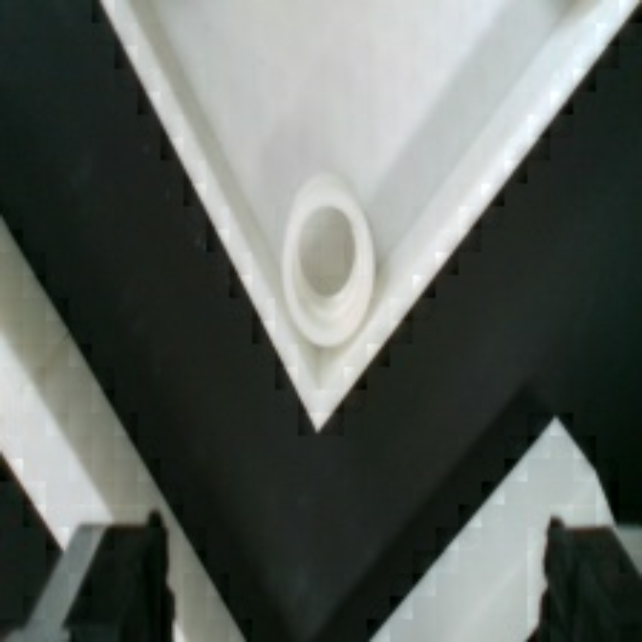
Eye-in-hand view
**Question:** Please report the distance between the lens and the surface at (x=144, y=508).
**Answer:** 178 millimeters

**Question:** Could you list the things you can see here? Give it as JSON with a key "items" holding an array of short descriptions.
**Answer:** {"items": ["white ring-shaped object", "white panel with raised edges", "black surface", "white pieces near the bottom corners", "two dark gripper fingers"]}

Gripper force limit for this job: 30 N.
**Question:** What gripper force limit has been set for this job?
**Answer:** 30 N

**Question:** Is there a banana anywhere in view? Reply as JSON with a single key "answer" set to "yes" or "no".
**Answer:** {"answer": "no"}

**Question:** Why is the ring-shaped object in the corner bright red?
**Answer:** It isn't red; the ring-shaped object in the corner is white.

